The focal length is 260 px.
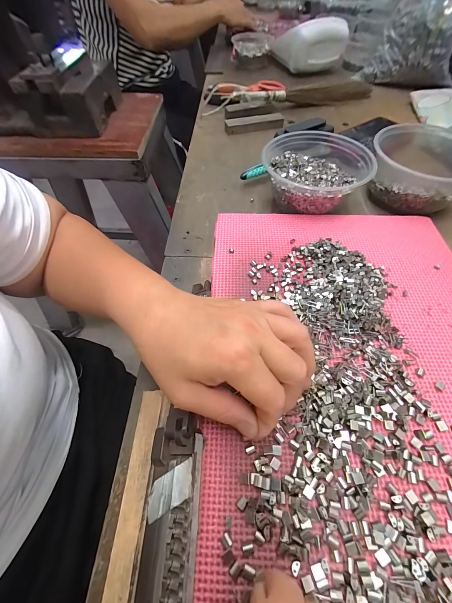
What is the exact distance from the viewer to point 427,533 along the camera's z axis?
157 mm

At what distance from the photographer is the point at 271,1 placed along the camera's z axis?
1.139 m

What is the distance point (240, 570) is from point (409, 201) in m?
0.404

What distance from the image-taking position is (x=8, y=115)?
1.783 feet

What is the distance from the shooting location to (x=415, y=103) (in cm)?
53.2

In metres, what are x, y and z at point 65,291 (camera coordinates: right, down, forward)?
(-0.159, -0.010, 0.253)

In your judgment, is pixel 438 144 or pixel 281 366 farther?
pixel 438 144

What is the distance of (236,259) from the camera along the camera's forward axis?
0.933 ft

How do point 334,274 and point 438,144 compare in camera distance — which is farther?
point 438,144

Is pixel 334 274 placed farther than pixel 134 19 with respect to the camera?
No

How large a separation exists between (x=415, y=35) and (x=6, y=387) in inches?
34.74

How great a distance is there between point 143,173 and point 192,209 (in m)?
0.278

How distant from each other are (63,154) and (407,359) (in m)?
0.695

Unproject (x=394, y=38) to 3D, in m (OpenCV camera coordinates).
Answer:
(0.369, -0.577, 0.560)

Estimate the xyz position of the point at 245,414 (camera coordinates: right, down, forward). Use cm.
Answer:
(1.3, 7.4, 16.9)

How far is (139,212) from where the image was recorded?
0.617 m

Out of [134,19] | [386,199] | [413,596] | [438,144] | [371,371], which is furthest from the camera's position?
[134,19]

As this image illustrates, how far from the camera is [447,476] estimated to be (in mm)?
175

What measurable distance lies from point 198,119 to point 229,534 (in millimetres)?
634

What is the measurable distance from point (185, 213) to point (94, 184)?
437 millimetres

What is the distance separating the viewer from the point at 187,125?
89.5 centimetres

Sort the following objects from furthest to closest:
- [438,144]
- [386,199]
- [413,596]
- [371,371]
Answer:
[438,144], [386,199], [371,371], [413,596]

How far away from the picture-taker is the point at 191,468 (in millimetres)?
171
